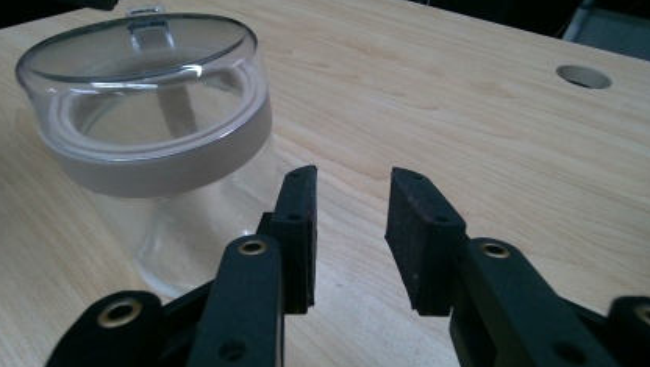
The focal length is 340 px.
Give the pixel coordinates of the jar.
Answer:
[153, 128]

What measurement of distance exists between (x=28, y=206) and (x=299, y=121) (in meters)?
0.184

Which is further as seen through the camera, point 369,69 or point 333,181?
point 369,69

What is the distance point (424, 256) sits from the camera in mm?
76

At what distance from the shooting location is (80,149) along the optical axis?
0.337 ft

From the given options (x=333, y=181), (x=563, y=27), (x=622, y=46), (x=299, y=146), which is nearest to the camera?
(x=333, y=181)

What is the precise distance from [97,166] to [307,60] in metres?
0.279

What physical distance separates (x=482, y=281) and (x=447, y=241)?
0.014 meters

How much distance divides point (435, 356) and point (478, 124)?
19.2cm

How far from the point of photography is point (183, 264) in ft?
0.582

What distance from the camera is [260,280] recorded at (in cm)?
6.1

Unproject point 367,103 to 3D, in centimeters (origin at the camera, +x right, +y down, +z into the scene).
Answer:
(3.7, -6.9, 29.2)

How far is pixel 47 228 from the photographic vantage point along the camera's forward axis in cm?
19.4

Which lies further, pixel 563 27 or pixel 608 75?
pixel 563 27

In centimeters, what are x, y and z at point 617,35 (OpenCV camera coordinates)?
(105.2, -53.4, 121.0)

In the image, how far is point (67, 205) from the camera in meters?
0.206

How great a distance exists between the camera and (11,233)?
19.1 centimetres

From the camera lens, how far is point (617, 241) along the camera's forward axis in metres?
0.195
